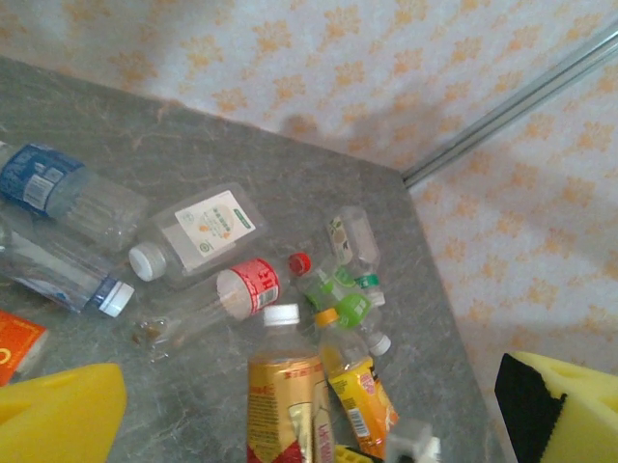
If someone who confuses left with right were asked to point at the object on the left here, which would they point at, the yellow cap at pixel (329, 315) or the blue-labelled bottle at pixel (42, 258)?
the yellow cap
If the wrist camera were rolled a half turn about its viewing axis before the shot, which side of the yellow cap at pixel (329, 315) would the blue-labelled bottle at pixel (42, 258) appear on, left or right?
right
